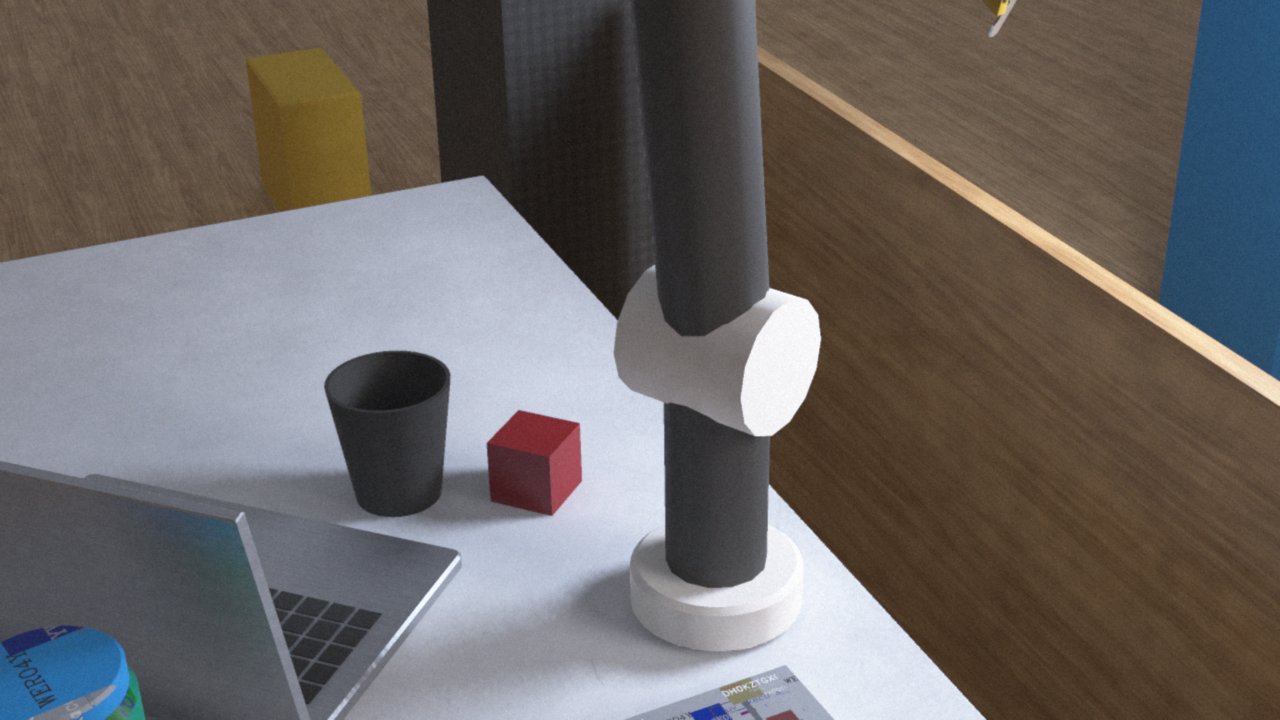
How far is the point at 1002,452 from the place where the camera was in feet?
4.370

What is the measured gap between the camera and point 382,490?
120.4 centimetres

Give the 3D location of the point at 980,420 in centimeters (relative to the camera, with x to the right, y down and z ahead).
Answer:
(26.6, 4.7, 135.2)

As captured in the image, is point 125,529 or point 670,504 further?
point 670,504

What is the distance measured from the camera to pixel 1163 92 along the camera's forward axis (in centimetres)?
363.7

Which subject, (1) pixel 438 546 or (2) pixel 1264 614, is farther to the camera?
(1) pixel 438 546

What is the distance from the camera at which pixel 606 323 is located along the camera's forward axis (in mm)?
1468

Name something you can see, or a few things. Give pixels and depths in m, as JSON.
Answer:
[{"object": "cup", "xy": [395, 439], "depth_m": 1.176}, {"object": "laptop", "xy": [213, 593], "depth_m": 0.926}]

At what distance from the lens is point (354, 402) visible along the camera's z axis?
1.233m

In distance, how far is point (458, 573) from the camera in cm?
115.8

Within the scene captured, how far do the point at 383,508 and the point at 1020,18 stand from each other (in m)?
3.198

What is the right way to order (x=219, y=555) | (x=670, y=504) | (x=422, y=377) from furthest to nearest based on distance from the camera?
(x=422, y=377) → (x=670, y=504) → (x=219, y=555)

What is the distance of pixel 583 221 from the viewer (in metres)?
1.930

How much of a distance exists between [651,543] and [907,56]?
2.912 meters

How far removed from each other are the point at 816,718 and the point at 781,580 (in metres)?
0.110

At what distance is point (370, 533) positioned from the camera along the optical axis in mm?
1180

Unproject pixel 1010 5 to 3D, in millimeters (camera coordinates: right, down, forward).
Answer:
(265, -253, 1235)

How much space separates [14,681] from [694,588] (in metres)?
0.410
